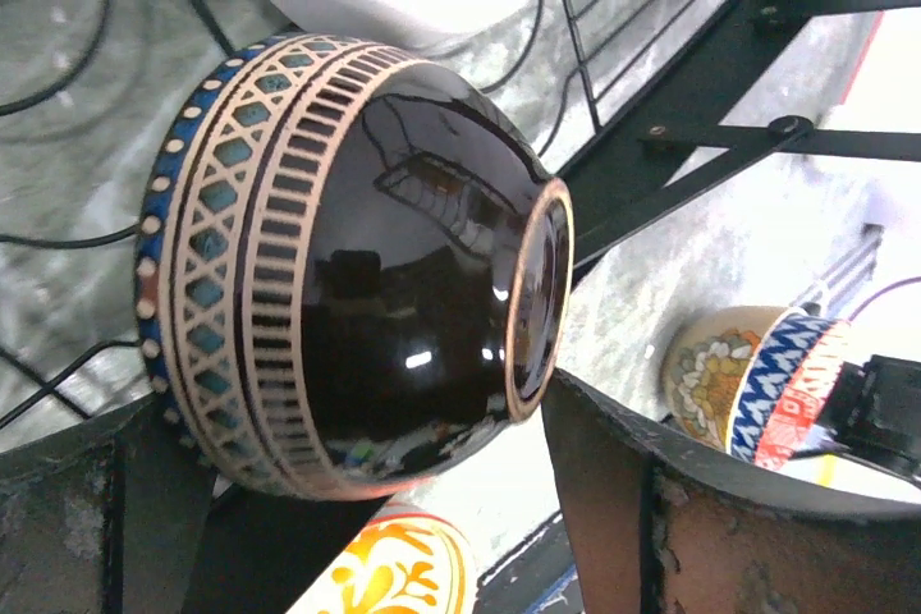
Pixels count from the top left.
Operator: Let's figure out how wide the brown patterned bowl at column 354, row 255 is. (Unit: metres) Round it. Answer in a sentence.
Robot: I'd estimate 0.08m.
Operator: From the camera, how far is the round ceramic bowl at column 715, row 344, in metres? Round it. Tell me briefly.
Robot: 0.36m.
